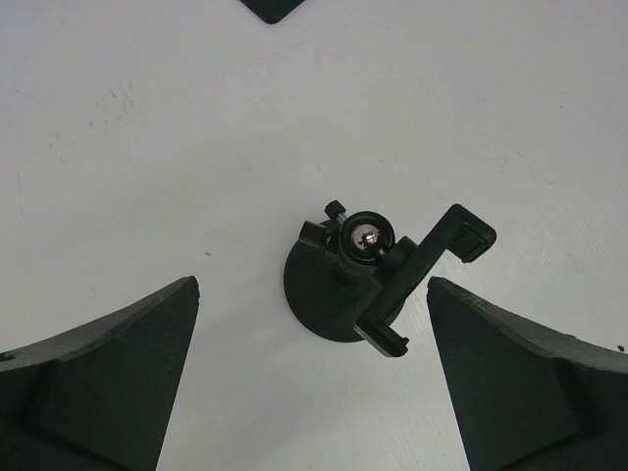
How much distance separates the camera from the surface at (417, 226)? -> approx. 364mm
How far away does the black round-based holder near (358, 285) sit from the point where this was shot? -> approx. 336mm
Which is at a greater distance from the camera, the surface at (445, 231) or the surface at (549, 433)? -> the surface at (445, 231)
